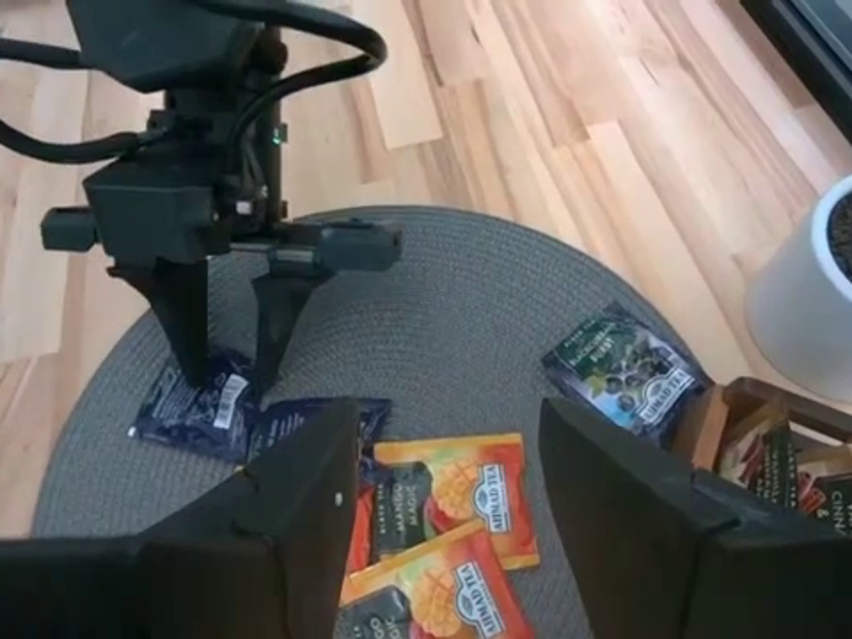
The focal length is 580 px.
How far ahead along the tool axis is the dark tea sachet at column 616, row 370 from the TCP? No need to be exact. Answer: 182 millimetres
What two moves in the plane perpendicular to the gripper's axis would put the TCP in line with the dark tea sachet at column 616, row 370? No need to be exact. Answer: Right: 104 millimetres, down: 75 millimetres
